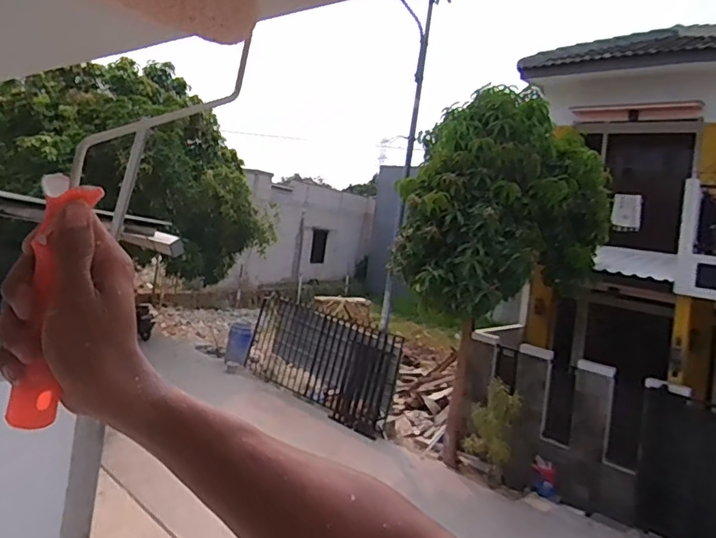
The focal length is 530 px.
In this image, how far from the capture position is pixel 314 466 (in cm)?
38.1

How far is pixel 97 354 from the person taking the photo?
0.313 meters

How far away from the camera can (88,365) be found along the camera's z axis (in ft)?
1.027

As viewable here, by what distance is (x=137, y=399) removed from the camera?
1.085ft

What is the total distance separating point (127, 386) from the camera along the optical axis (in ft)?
1.071

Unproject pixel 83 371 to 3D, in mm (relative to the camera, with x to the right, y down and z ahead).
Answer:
(-167, 61, 313)

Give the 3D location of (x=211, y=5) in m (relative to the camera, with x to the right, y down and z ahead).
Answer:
(-0.106, -0.185, 0.346)

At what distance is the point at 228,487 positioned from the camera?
1.177 ft

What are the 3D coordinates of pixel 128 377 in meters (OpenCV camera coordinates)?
(-0.145, 0.067, 0.327)

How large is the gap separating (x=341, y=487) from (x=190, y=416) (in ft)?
0.368

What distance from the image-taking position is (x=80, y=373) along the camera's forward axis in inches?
12.34

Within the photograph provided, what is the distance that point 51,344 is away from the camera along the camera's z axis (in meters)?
0.307

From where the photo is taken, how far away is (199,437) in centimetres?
34.9
